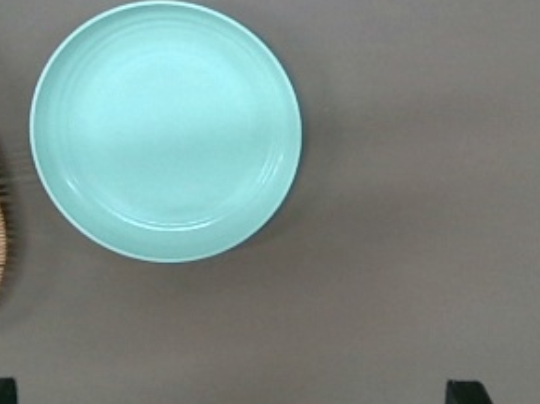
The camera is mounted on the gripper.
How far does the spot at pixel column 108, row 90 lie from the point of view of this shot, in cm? Close to 53.7cm.
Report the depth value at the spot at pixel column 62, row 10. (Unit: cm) Somewhere near 52.1cm.
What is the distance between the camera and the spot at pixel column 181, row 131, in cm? It's about 54.8cm away.
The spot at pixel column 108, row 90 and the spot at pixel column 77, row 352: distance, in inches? Best guess: 8.8in.
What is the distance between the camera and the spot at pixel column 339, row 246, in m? The spot at pixel column 339, row 246 sits about 0.584m away.
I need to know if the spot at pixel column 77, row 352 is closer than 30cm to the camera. Nope
